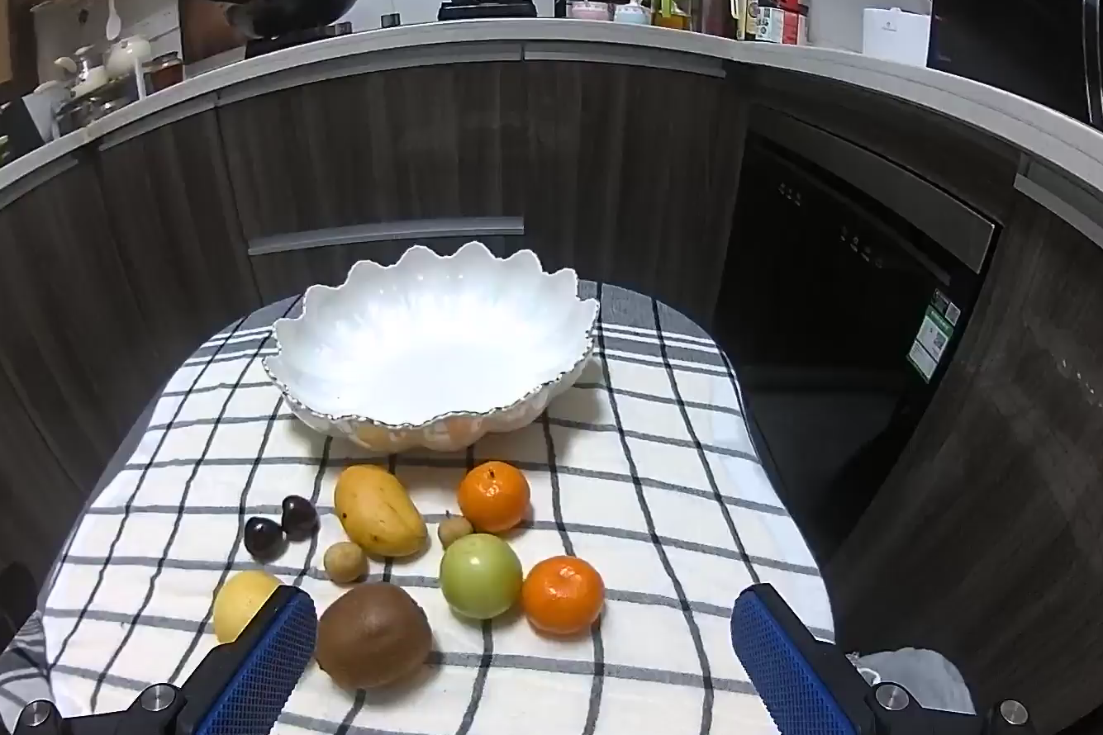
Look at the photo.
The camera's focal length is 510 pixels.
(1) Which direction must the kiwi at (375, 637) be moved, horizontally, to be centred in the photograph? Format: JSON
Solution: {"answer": "right"}
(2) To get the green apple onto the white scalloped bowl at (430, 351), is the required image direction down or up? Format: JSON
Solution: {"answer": "up"}
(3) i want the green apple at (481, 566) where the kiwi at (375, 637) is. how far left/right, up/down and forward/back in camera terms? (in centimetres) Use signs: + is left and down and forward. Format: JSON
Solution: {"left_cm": 4.9, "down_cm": 2.8, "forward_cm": -4.1}
